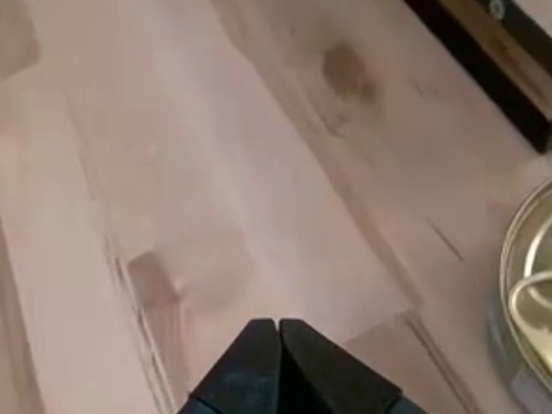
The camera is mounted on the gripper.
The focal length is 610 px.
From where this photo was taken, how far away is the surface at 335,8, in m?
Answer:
The camera is 0.277m from the surface at 335,8.
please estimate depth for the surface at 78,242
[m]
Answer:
Approximately 0.237m.
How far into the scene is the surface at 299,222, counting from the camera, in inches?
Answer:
Roughly 8.9in from the viewpoint.
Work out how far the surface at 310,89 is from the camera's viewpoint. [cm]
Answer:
Looks like 25.6cm.
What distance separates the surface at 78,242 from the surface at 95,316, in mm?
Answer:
They're about 34mm apart.
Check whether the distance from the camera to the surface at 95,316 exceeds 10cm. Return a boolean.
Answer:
true
